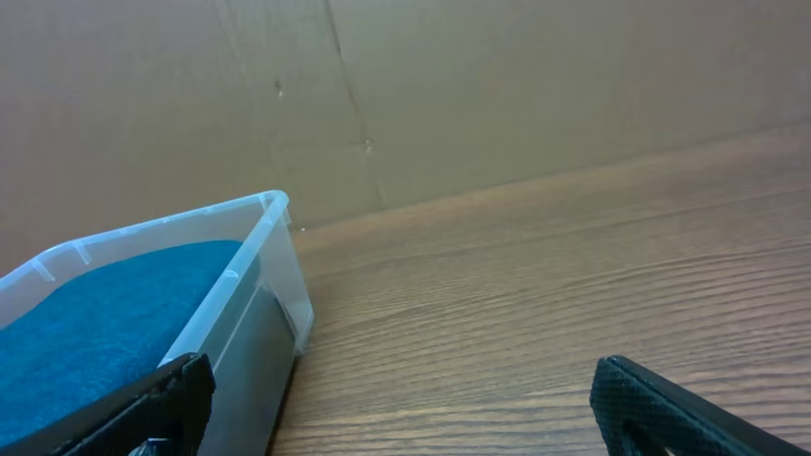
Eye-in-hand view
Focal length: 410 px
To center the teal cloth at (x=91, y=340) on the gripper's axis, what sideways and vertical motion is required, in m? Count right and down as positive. [-0.19, 0.10]
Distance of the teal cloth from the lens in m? 0.25
